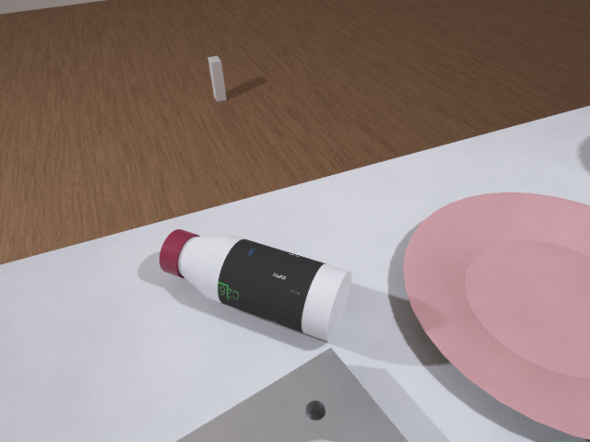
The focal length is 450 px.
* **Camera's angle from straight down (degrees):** 48
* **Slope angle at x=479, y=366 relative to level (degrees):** 14
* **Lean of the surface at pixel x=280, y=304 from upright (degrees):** 27
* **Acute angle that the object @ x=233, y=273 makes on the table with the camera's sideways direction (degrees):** 24
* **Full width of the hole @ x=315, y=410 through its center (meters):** 0.01
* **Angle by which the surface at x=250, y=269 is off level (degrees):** 26
